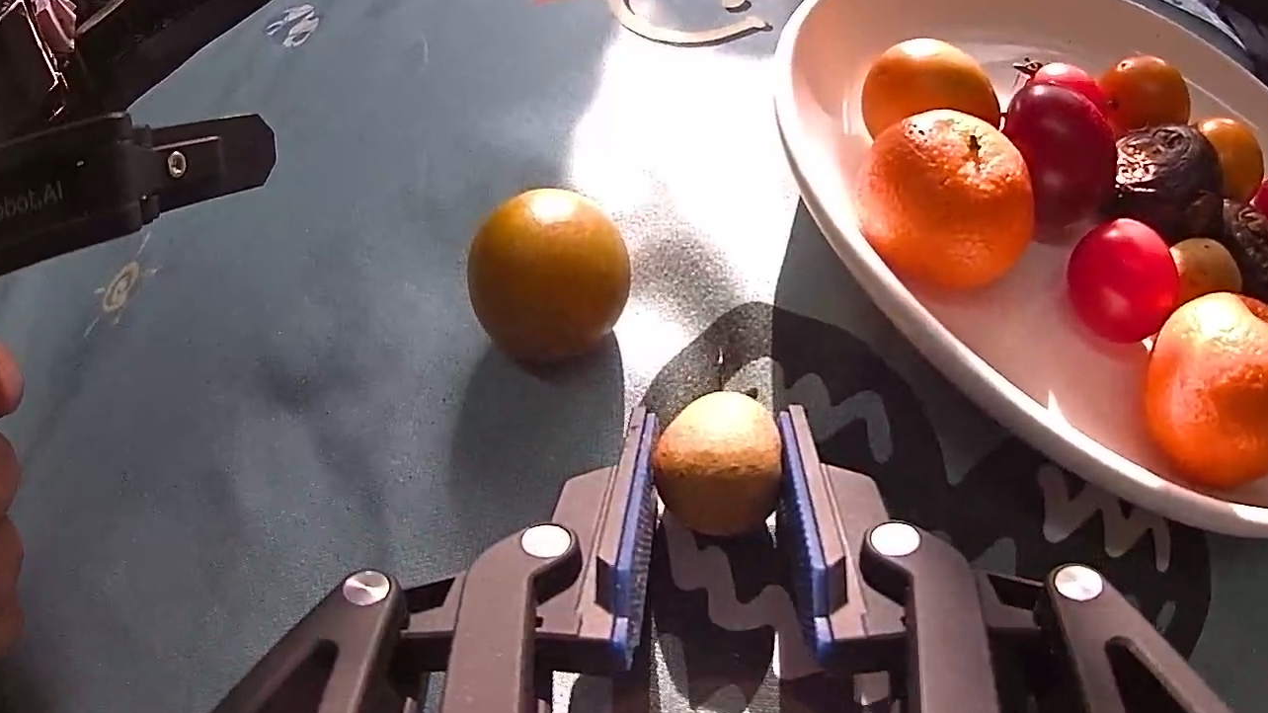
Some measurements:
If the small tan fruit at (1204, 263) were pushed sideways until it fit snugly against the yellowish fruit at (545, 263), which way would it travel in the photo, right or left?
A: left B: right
A

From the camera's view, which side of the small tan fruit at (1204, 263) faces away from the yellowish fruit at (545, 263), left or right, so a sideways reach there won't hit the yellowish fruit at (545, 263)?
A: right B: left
A

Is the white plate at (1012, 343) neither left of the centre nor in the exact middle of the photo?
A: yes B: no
A

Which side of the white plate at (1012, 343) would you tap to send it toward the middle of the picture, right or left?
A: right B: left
A

